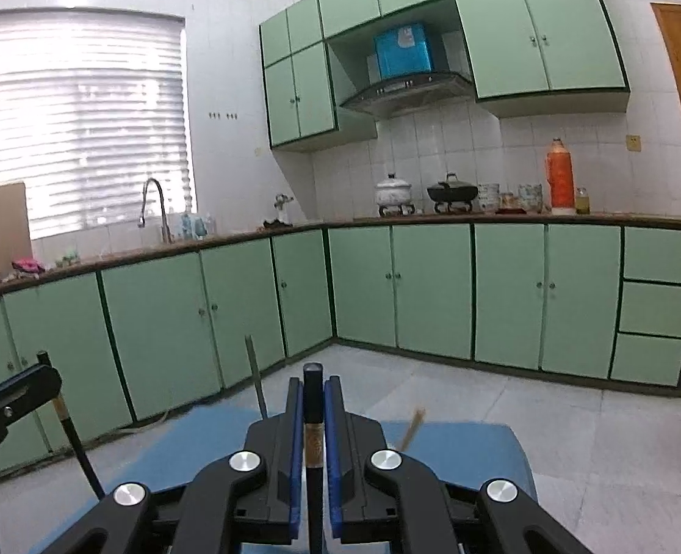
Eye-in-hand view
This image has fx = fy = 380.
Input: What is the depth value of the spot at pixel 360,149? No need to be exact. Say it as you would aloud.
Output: two hundred sixty-six centimetres
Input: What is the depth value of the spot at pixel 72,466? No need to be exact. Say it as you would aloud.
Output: one hundred nine centimetres
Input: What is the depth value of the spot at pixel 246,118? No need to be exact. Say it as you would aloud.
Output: two hundred forty-four centimetres
